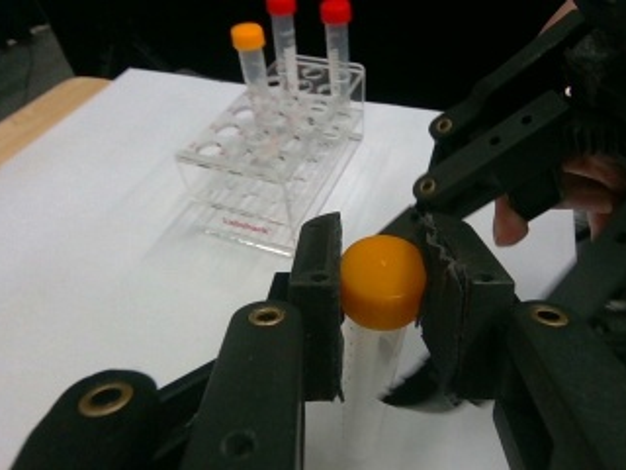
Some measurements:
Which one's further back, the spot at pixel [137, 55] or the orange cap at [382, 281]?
The spot at pixel [137, 55]

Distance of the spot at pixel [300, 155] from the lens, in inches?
11.1 inches

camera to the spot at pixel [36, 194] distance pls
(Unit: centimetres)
38.1 centimetres

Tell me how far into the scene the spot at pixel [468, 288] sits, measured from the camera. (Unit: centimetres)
7.1 centimetres

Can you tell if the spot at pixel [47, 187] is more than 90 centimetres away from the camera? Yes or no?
No

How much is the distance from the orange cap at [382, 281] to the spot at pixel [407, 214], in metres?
0.053 metres

